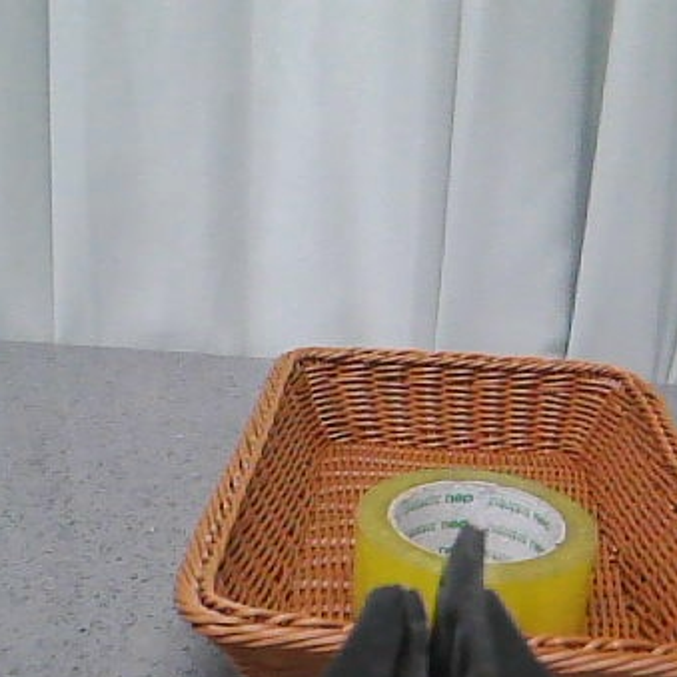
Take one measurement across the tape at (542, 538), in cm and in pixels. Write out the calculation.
Real span ≈ 10.2 cm
Edge pixels: (356, 533), (592, 563)
Span in the image = sqrt((592 - 356)^2 + (563 - 533)^2) = 238 px
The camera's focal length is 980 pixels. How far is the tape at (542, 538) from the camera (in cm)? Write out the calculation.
Distance = focal length * real span / span in the image = 980 * 10.2 / 238 = 42.0 cm
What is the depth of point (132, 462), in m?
0.620
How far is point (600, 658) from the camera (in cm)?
35.0
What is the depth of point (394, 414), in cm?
65.3
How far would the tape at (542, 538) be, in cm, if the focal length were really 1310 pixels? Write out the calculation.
Distance = focal length * real span / span in the image = 1310 * 10.2 / 238 = 56.1 cm
